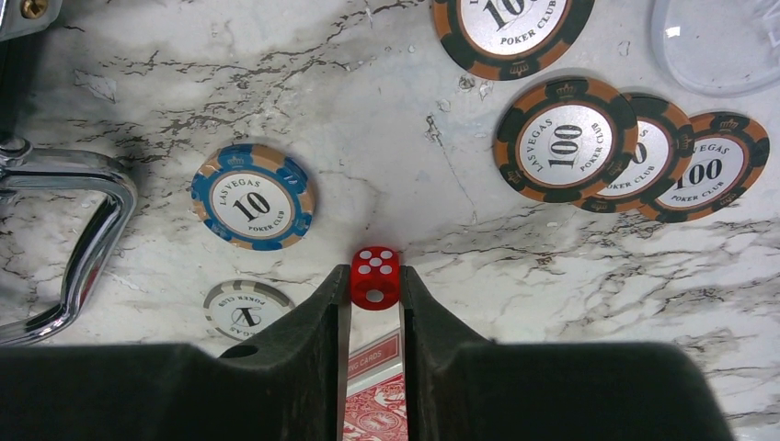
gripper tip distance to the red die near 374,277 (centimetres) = 0.6
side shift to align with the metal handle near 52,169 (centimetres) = 8.5 to the left
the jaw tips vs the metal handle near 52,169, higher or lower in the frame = lower
